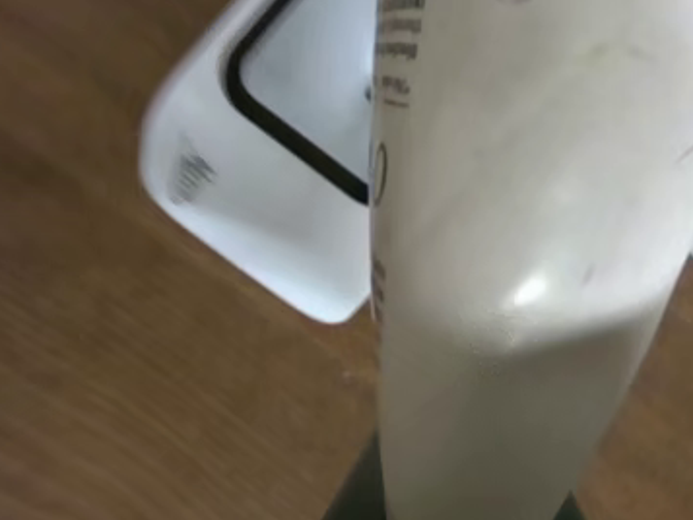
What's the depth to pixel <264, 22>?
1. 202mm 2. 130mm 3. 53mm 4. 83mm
1
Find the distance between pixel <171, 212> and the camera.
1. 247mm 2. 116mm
1
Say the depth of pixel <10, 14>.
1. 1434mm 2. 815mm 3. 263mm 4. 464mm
3
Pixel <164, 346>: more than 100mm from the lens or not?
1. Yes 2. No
1
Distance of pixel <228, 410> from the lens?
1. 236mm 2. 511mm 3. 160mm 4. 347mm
1
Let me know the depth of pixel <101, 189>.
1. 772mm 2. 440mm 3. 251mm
3
